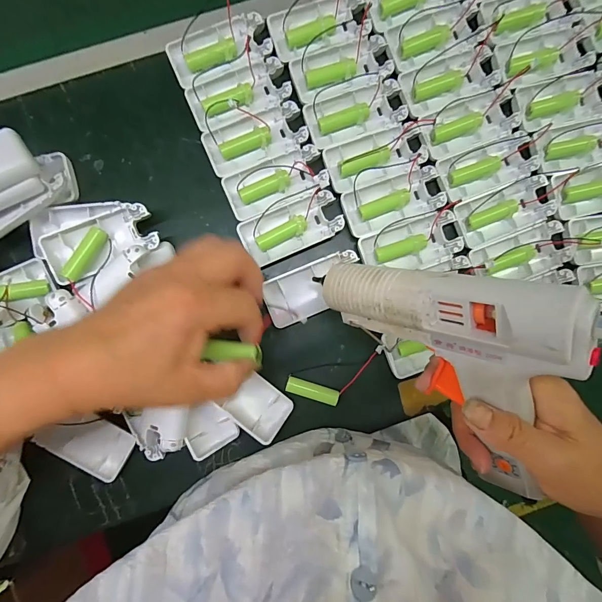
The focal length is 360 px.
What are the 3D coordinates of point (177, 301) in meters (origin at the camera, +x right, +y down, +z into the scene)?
(-0.071, 0.000, 0.204)

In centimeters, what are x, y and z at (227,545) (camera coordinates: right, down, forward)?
(-4.0, 13.4, 19.6)

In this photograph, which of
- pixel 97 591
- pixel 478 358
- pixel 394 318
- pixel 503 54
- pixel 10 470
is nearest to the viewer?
pixel 97 591

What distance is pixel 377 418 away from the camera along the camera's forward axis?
342 mm

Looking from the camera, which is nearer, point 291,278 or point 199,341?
point 199,341

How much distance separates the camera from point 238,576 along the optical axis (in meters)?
0.192

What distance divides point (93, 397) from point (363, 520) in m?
0.158

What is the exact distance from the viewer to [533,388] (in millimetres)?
227

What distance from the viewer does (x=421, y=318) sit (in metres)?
0.227

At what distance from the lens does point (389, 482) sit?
0.699ft

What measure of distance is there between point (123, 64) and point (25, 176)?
0.143 m

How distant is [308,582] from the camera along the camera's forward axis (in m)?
0.168

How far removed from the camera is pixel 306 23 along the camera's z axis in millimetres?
340

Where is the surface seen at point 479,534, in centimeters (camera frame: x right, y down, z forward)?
(10.9, 14.3, 22.0)

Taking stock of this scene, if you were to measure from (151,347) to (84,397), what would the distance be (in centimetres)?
4.1

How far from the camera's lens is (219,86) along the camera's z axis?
0.338 meters

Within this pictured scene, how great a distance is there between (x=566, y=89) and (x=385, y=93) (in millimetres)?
174

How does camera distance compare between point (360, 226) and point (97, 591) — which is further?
point (360, 226)

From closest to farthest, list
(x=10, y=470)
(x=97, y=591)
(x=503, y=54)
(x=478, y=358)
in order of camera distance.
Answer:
(x=97, y=591) < (x=478, y=358) < (x=10, y=470) < (x=503, y=54)

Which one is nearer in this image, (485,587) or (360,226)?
(485,587)

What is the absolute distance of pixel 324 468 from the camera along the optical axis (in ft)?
0.734

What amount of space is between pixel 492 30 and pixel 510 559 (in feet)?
1.433

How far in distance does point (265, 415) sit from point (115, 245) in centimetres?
20.7
